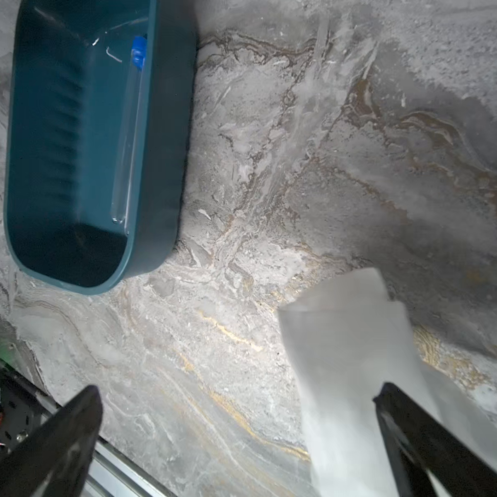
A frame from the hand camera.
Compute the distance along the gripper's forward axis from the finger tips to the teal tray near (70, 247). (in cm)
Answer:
18.9 cm
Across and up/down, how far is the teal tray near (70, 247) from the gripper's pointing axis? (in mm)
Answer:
left by 178 mm, down by 43 mm
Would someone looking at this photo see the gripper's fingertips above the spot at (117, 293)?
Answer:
no
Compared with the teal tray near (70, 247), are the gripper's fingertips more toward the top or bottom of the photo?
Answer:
bottom
